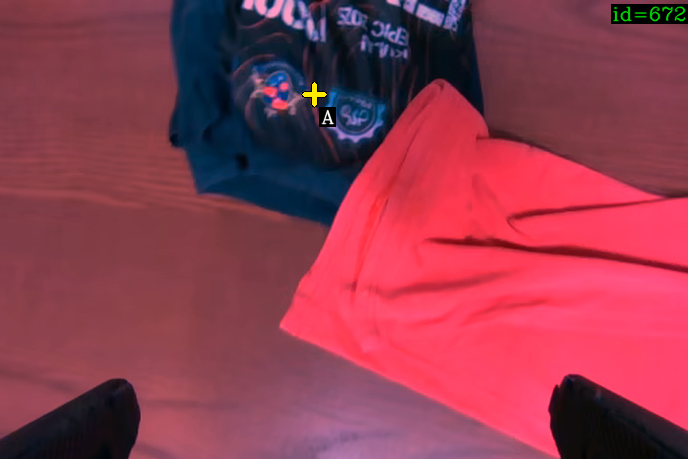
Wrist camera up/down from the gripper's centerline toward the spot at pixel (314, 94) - up
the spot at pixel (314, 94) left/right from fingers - left by 2.5 centimetres
